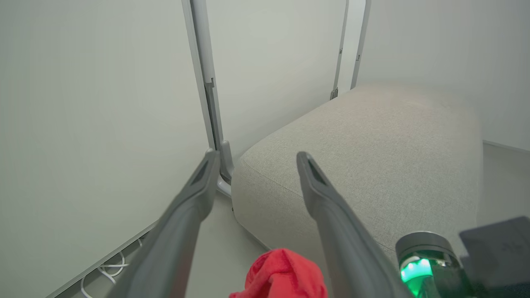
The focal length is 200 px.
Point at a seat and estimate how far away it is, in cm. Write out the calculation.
Location: (372, 145)
Endpoints: (232, 195), (483, 160)
Apparent span = √((483 - 232)² + (195 - 160)²) = 253 px
Actual span ≈ 69.6 cm
Distance = focal length × actual span / apparent span = 200 × 69.6 / 253 = 55.0 cm
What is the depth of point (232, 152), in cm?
90.9
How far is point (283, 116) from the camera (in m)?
1.12
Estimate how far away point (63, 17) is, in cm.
38.1
